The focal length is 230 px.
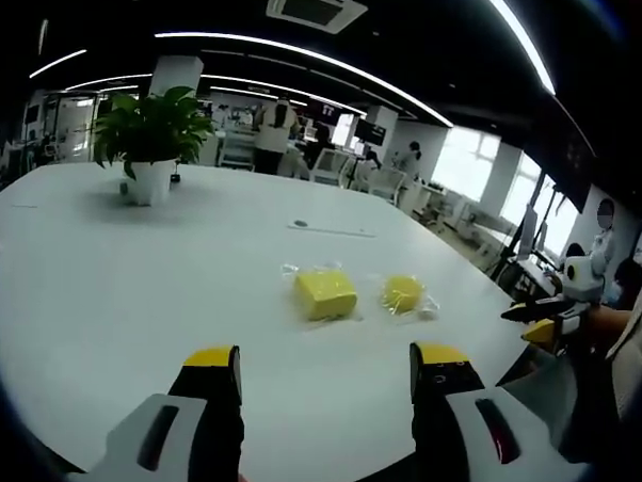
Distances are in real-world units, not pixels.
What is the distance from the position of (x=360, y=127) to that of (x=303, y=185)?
3.005 meters

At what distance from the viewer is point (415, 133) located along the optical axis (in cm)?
596.1

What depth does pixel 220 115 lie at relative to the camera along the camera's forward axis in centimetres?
483.0

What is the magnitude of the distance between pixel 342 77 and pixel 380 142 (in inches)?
102.46

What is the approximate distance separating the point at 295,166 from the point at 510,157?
182.10 inches

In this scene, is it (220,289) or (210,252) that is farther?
(210,252)

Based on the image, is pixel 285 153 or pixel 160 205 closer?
pixel 160 205

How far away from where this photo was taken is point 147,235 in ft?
1.277

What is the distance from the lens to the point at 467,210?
14.026ft

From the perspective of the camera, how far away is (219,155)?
2.732 meters

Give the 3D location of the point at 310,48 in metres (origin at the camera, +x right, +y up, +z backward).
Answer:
(-0.209, 3.506, -3.004)

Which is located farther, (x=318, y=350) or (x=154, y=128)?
(x=154, y=128)

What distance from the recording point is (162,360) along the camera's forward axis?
19.2 centimetres

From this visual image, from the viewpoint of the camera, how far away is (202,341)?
242mm

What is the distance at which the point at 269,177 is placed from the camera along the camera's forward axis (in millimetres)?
1093

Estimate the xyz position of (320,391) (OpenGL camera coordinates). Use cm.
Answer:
(-0.2, -18.2, -23.0)

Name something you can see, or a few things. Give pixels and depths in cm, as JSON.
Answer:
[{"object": "white oval table", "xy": [141, 295], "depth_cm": 25.8}, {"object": "white pot", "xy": [150, 183], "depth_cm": 46.3}, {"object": "yellow round silicone block", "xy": [403, 293], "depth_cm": 41.1}]

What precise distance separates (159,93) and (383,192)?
17.343 ft
